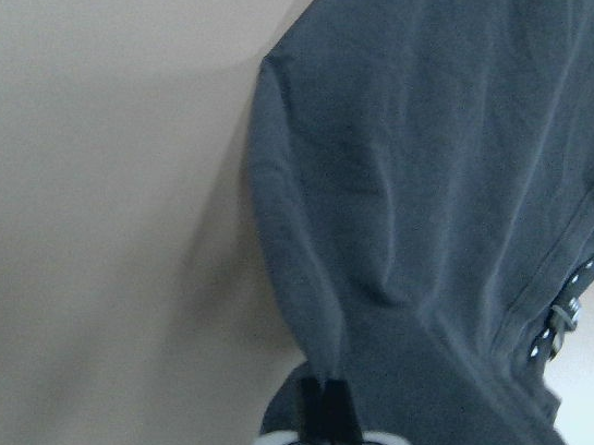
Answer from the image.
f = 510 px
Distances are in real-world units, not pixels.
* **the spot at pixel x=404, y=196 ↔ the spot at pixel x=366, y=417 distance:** 10.9cm
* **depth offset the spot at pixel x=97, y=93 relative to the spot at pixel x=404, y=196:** -6.1cm
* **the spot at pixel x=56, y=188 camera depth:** 16.8cm
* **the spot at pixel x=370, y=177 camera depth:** 21.3cm
